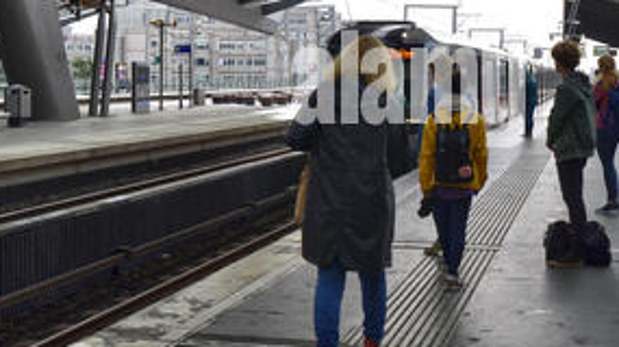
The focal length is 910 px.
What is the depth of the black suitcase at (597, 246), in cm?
662.9
